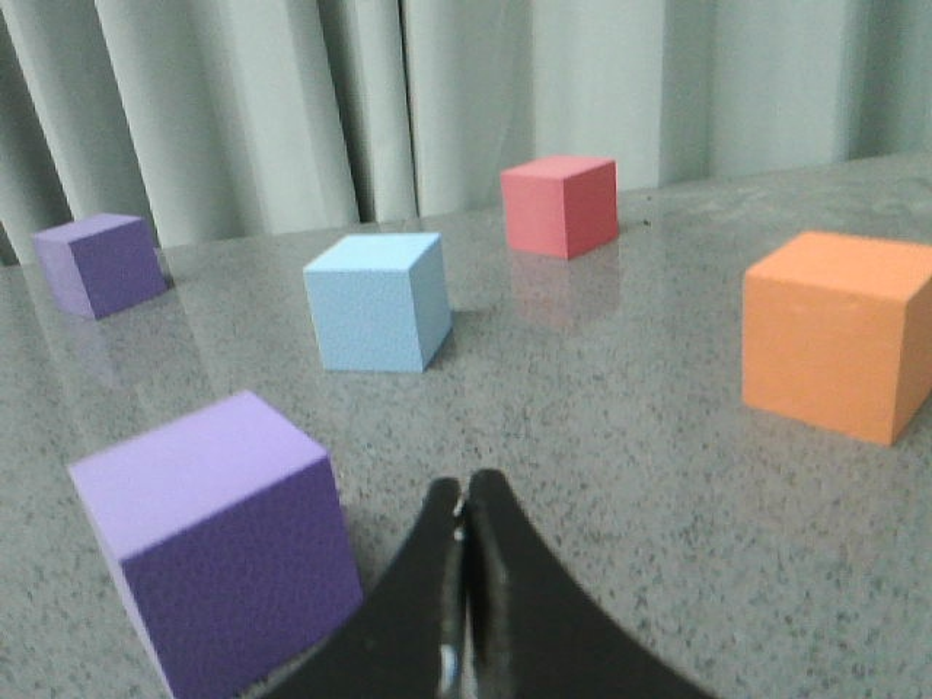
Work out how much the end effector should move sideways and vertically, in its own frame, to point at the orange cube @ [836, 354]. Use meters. 0.141m to the right, 0.035m down
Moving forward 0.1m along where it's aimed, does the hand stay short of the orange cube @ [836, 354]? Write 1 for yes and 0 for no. 1
